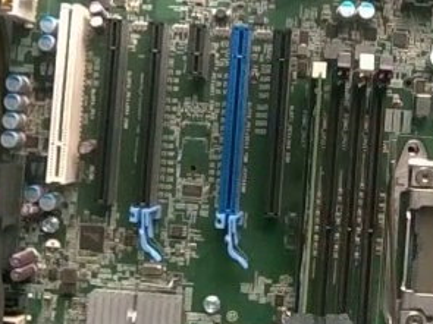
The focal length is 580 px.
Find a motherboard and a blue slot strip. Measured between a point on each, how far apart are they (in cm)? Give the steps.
Motherboard: at (190, 179), depth ≈ 28.6 cm
Blue slot strip: at (235, 122), depth ≈ 28.1 cm
Offset across the image ≈ 3.6 cm
Depth offset = 28.6 - 28.1 = 0.5 cm
Straight-line distance = sqrt(offset across the image^2 + depth offset^2) = sqrt(3.6^2 + 0.5^2) = 3.6 cm
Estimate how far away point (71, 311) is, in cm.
28.4
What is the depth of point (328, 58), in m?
0.282
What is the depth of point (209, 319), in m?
0.284
